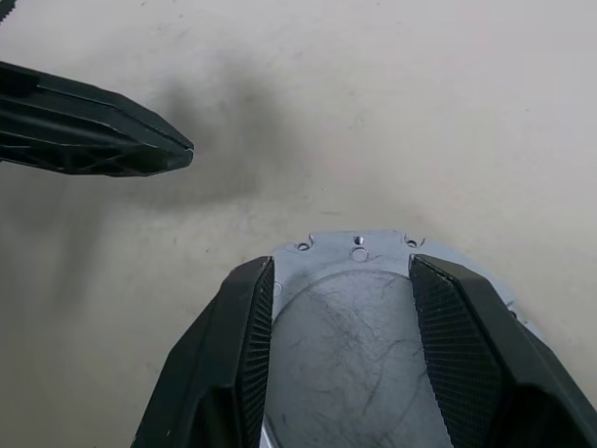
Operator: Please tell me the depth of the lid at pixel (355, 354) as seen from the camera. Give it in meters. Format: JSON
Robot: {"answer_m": 0.092}
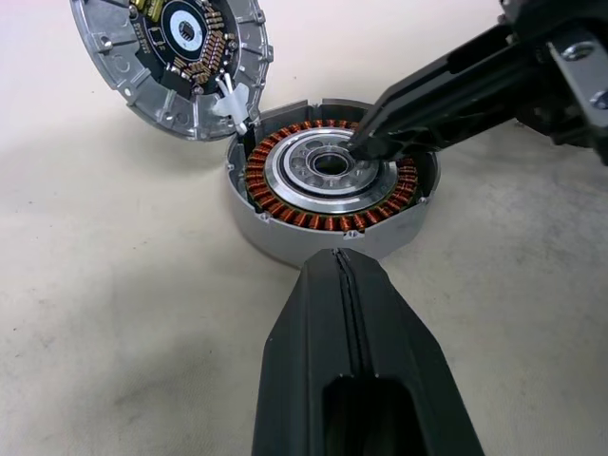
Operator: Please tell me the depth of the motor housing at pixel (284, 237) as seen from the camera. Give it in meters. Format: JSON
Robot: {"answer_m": 0.136}
